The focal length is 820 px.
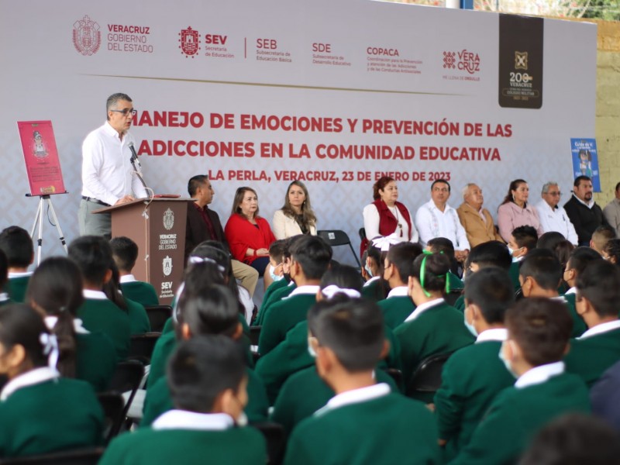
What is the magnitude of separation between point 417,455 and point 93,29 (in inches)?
240

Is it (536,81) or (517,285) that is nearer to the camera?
(517,285)

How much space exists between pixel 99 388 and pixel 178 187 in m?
4.88

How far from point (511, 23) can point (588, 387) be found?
23.2 ft

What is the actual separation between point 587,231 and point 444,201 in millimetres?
1984

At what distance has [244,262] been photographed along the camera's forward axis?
746 centimetres

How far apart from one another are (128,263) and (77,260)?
966mm

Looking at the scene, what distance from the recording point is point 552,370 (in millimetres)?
2043

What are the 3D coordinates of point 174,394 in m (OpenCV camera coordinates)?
(-0.27, 0.33, 1.66)

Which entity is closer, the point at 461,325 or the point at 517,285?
the point at 461,325

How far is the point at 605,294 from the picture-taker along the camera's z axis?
9.33 ft

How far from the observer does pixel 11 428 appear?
75.0 inches

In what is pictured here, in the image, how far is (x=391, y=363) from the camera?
3020mm

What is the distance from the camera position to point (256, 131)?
7.80m

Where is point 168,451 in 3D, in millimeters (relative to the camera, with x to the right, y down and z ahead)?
(-276, 427, 1593)

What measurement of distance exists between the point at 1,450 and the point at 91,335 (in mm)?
773

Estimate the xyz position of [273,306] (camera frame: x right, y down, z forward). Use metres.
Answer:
(-0.15, 0.31, 3.44)

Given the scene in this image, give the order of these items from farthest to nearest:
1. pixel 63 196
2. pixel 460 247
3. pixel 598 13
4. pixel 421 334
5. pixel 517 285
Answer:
1. pixel 598 13
2. pixel 460 247
3. pixel 63 196
4. pixel 517 285
5. pixel 421 334

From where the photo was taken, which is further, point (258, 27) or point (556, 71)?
point (556, 71)

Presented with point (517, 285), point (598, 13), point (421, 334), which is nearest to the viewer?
point (421, 334)

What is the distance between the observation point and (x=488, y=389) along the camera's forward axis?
8.02 feet

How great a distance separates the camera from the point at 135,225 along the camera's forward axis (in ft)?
19.9

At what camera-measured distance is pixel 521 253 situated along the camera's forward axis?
5.69 metres
